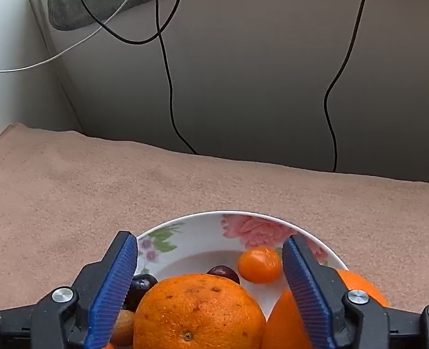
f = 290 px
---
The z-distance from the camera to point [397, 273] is 17.7 centimeters.
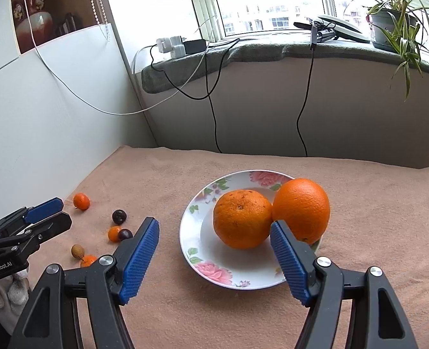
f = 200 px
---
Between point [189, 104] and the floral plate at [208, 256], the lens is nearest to the floral plate at [208, 256].
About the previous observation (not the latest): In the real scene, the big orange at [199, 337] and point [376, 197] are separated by 19.3 centimeters, point to point.
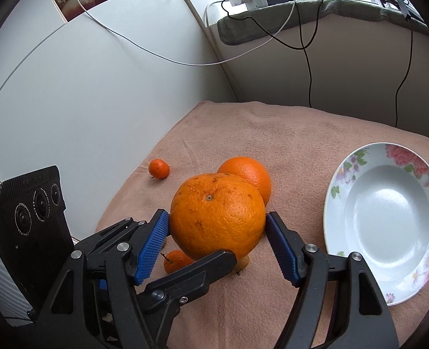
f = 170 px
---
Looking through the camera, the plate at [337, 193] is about 13.8 centimeters away.
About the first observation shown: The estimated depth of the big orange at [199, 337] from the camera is 11.9 centimeters.
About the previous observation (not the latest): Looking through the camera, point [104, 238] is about 29.3 centimeters away.
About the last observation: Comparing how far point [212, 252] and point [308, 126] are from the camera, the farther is point [308, 126].
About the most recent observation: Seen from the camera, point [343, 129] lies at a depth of 20.1 centimeters.
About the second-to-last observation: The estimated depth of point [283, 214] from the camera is 18.2 centimeters.
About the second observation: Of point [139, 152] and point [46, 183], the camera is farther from point [139, 152].
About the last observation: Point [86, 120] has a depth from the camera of 25.0 centimeters.
